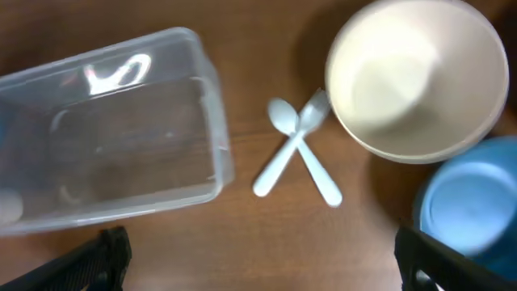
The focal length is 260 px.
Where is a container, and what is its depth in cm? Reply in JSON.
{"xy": [115, 148], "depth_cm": 39.7}
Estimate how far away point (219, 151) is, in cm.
27.4
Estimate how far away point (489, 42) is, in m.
0.26
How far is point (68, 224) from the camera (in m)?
0.30
